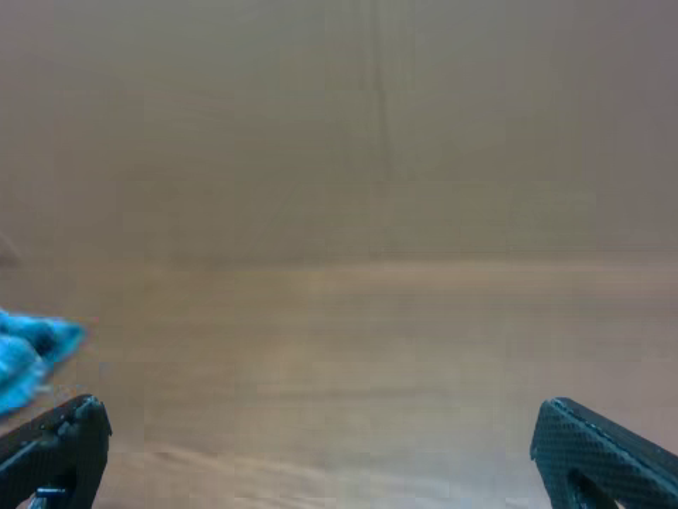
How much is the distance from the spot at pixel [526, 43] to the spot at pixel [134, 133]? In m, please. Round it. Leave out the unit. 0.58
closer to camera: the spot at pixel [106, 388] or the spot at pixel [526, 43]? spot at pixel [526, 43]
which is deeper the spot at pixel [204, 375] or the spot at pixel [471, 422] spot at pixel [204, 375]
